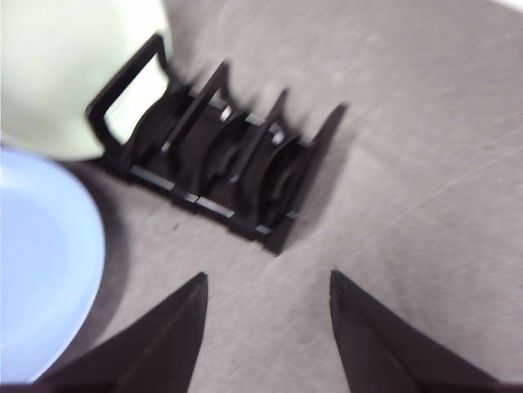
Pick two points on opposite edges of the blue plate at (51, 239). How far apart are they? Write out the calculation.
Actual size: about 15.5 cm
Opposite edges: (52, 163), (52, 363)
Size in the image = 363 - 163 = 200 px
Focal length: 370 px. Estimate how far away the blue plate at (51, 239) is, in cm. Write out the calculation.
Distance from the camera = focal length * actual size / size in the image = 370 * 15.5 / 200 = 28.7 cm
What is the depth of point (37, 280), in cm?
28.3
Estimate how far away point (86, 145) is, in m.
0.312
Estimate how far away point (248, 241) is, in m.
0.330
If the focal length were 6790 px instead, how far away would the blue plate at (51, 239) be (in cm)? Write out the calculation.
Distance from the camera = focal length * actual size / size in the image = 6790 * 15.5 / 200 = 526.2 cm
